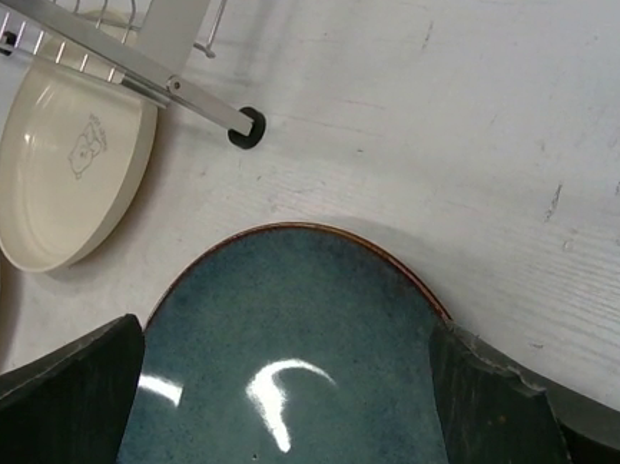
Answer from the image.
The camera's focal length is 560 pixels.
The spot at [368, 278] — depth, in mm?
Somewhere near 233 mm.
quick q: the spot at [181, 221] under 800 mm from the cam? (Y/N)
Y
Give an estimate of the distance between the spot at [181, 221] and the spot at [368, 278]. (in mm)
About 159 mm.
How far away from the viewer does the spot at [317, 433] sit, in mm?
About 246 mm.
